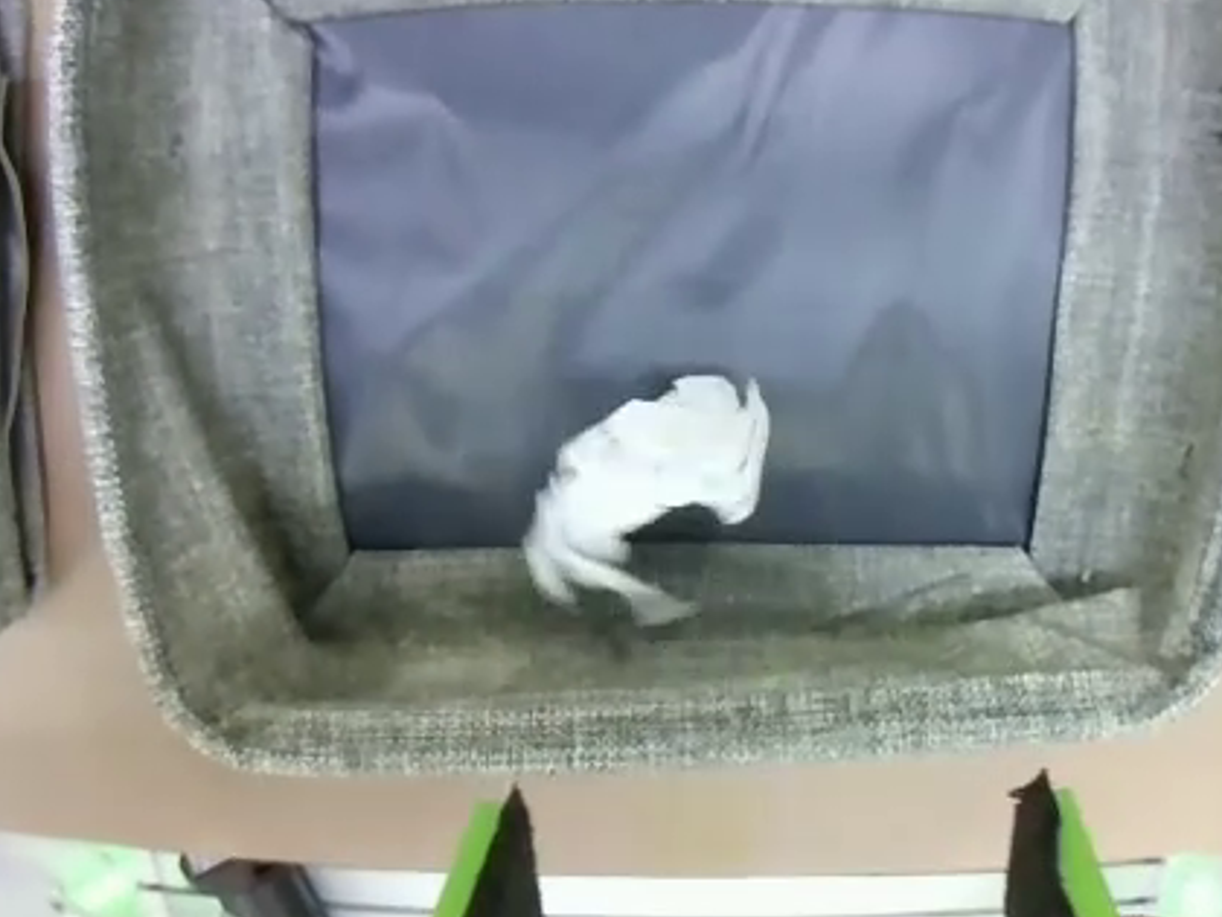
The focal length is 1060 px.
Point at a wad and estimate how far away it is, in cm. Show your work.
Position in the image: (647, 493)
Edges: (601, 590), (709, 374)
Size in the image = sqrt((709 - 601)**2 + (590 - 374)**2) = 241 px
Physical size ~ 7.1 cm
Depth = focal length * physical size / size in the image = 1060 * 7.1 / 241 = 31.2 cm
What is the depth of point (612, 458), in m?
0.282
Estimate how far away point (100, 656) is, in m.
0.320
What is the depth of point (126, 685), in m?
0.324
